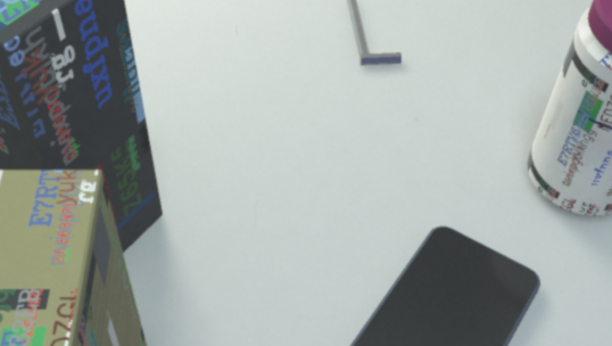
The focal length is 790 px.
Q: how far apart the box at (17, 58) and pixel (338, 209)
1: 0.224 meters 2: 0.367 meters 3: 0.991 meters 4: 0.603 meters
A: 1
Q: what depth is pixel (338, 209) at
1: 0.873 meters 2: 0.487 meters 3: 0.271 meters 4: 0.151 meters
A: 2
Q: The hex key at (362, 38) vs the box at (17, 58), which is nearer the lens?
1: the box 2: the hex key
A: 1
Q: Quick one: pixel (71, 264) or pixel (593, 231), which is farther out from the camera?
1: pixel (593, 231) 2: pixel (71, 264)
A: 1
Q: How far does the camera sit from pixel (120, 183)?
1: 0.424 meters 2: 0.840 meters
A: 1
